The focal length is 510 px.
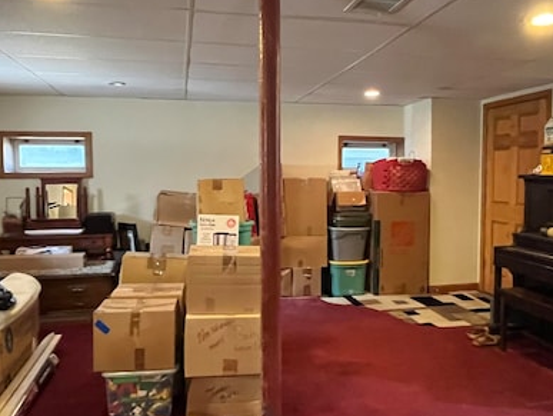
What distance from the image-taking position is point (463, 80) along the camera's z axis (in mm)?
4337

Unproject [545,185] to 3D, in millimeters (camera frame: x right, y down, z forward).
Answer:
(2041, -172, 3775)

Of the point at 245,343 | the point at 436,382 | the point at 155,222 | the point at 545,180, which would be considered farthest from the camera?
the point at 155,222

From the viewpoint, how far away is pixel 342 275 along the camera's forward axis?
537cm

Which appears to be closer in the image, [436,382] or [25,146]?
[436,382]

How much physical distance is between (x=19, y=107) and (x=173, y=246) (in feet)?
7.22

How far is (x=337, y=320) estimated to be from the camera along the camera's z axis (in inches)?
175

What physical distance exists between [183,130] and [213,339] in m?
3.62

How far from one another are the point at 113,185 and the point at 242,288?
3477 mm

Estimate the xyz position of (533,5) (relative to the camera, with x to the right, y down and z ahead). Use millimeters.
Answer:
(1250, -984, 2420)

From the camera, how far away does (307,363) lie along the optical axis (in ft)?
11.3

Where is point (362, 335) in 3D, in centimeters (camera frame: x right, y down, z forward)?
(69, 102, 403)

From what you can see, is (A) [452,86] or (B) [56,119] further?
(B) [56,119]

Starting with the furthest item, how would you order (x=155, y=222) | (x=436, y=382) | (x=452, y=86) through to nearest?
(x=155, y=222) > (x=452, y=86) > (x=436, y=382)

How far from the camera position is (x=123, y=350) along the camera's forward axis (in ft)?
8.60

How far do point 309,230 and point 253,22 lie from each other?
2.90 metres

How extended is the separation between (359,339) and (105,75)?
9.86 ft

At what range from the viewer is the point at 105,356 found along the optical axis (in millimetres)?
2611

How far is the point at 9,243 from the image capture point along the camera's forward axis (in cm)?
494

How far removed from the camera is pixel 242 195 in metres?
3.20

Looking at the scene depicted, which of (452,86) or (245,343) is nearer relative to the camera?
(245,343)

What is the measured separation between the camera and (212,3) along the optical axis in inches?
97.5

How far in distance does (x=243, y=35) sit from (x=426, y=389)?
7.82 feet
